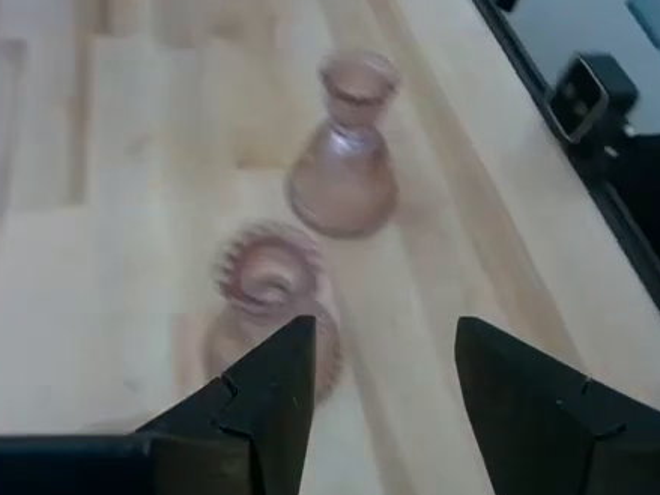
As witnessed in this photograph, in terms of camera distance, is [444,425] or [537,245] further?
[537,245]

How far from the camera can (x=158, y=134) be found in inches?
12.61

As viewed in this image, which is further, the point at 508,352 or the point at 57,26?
the point at 57,26

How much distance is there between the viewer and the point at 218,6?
39.6cm

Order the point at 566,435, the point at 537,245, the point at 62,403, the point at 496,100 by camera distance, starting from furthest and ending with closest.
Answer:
the point at 496,100 > the point at 537,245 > the point at 62,403 > the point at 566,435

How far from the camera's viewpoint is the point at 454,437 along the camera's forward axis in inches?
9.27

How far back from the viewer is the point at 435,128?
0.346m

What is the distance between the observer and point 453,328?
26.5 centimetres

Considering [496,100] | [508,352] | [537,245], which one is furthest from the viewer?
[496,100]

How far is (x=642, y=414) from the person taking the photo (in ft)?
0.203

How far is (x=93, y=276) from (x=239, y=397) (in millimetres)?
227

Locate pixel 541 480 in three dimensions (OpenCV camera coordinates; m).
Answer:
(0.031, 0.034, 0.069)

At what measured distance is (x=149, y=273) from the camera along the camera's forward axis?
0.268m

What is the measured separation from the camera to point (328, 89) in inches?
9.26

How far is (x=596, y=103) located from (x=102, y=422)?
1.114 ft

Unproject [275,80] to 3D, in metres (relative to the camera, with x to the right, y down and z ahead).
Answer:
(-0.039, -0.122, 0.357)

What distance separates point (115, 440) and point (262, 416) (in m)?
0.029

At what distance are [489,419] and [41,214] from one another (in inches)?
11.02

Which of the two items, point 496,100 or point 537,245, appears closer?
point 537,245

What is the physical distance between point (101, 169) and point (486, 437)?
0.935ft

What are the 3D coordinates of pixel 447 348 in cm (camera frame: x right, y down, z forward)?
(6.3, 5.4, 25.9)

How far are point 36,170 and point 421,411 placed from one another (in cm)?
26.3

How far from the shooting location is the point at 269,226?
0.291 metres
